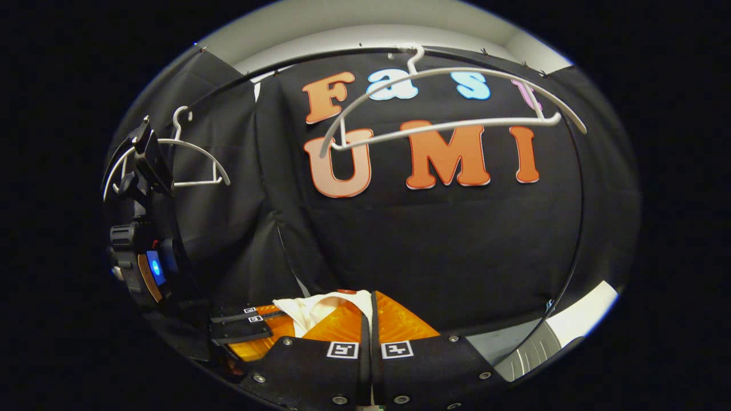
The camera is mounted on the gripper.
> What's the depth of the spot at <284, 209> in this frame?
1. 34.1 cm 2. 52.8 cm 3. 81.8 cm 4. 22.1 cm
3. 81.8 cm
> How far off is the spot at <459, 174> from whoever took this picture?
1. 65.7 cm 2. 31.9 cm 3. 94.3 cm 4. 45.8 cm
1. 65.7 cm
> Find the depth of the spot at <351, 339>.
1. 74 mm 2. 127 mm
1. 74 mm
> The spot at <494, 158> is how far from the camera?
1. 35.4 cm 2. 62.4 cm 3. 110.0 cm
2. 62.4 cm
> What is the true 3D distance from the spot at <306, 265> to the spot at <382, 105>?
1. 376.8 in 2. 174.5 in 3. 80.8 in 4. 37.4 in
4. 37.4 in
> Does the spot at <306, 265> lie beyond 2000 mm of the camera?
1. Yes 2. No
2. No
